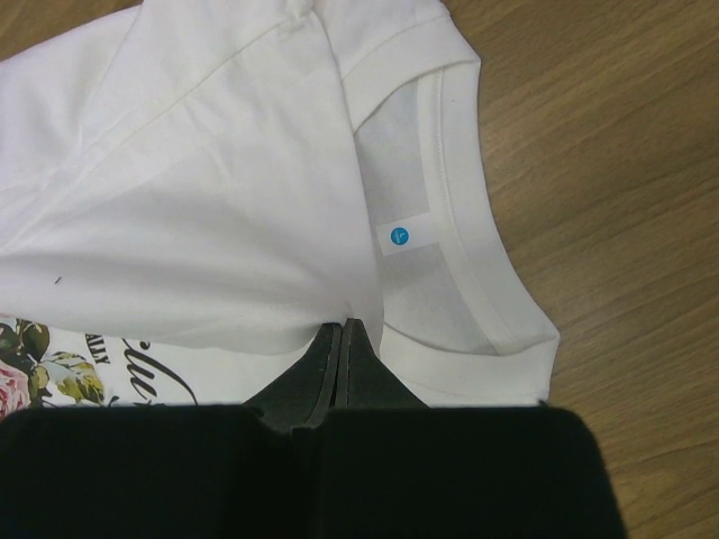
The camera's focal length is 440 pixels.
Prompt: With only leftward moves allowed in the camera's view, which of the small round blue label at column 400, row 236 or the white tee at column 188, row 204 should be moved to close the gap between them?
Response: The small round blue label

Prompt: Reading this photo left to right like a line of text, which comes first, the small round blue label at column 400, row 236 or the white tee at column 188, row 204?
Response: The white tee

